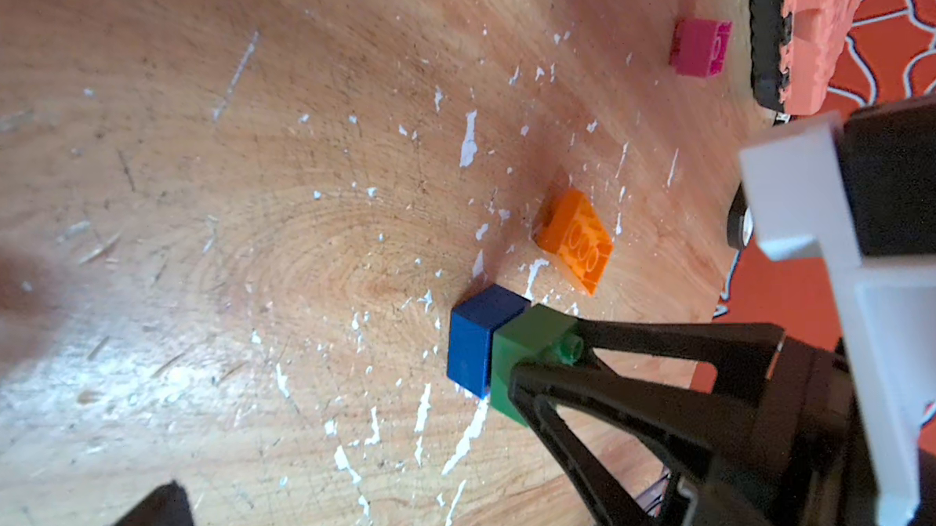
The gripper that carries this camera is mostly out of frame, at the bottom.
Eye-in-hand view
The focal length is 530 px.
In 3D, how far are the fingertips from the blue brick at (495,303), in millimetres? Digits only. 129
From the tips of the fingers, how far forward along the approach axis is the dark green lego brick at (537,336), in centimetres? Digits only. 10.1
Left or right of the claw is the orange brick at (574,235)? right
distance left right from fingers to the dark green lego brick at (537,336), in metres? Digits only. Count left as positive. -0.039
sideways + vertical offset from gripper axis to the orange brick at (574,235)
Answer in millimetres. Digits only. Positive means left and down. [-66, 38]
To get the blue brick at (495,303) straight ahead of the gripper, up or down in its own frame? down
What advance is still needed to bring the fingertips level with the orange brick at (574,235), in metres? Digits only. 0.163
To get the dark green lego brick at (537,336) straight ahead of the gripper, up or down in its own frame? down
